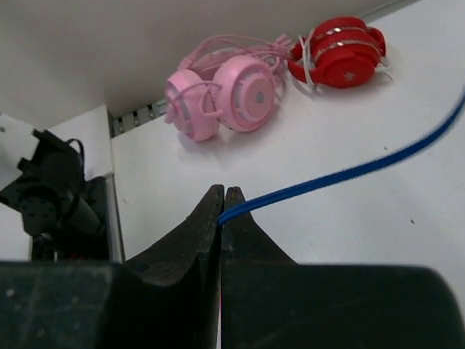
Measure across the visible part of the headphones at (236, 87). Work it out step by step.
Physical size ≈ 15.6 cm
Opposite edges: (165, 89), (276, 87)
Apparent size = √((276 − 165)² + (89 − 87)²) = 111 px
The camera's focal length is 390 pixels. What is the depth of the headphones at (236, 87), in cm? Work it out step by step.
Depth = focal length × physical size ÷ apparent size = 390 × 15.6 ÷ 111 = 54.8 cm
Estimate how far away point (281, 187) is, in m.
0.482
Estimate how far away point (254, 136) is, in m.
0.561
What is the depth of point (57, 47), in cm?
63.7
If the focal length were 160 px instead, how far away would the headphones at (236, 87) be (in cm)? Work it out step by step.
Depth = focal length × physical size ÷ apparent size = 160 × 15.6 ÷ 111 = 22.5 cm
